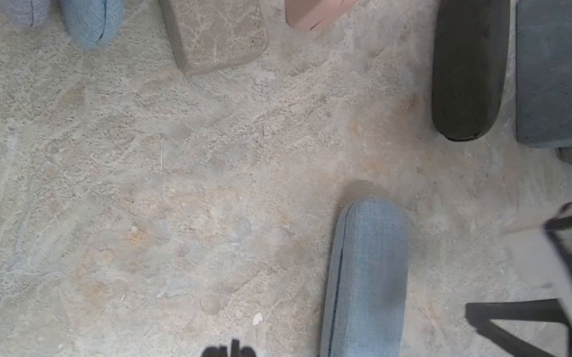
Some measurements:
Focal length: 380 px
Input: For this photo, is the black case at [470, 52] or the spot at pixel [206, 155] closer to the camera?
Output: the spot at pixel [206, 155]
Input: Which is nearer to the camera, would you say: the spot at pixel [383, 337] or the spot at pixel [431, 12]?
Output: the spot at pixel [383, 337]
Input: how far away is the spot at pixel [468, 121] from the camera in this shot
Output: 358 mm
